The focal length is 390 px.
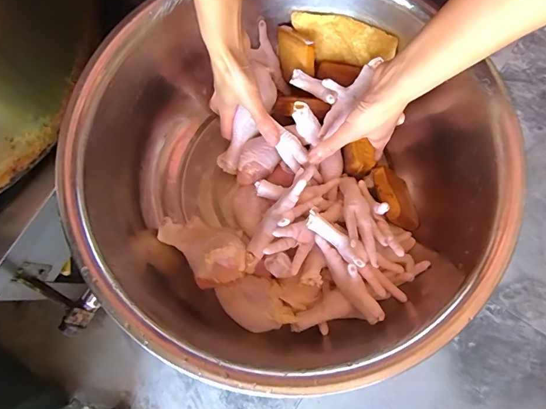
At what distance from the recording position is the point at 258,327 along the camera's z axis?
428 mm

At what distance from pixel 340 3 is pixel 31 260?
61.3cm

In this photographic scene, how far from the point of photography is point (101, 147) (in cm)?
44.4

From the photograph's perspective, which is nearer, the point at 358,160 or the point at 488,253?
the point at 488,253

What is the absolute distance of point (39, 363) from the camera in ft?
2.870

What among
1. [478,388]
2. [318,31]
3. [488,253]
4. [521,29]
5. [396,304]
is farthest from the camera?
[478,388]

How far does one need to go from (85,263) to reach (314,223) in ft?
0.718

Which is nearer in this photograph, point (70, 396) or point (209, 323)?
point (209, 323)

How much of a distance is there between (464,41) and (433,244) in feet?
0.759

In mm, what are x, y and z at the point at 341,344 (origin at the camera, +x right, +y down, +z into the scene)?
(73, 149, 415)

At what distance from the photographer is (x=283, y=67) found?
0.509 metres

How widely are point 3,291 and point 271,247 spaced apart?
0.480 m

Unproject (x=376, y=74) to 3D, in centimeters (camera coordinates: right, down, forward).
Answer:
(10.7, -13.4, 39.6)

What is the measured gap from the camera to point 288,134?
0.445 meters

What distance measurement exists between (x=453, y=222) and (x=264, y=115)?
25.9 cm

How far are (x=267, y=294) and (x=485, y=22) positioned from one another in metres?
0.327

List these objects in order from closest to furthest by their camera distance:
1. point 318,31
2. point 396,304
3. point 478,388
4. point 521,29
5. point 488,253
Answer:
point 521,29 < point 488,253 < point 396,304 < point 318,31 < point 478,388

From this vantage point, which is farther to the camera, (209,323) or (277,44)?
(277,44)

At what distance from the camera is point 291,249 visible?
42.7cm

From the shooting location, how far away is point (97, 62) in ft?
1.298

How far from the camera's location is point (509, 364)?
860mm

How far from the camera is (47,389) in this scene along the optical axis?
2.756 feet

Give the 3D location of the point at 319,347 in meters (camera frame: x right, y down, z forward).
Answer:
(0.050, 0.154, 0.420)
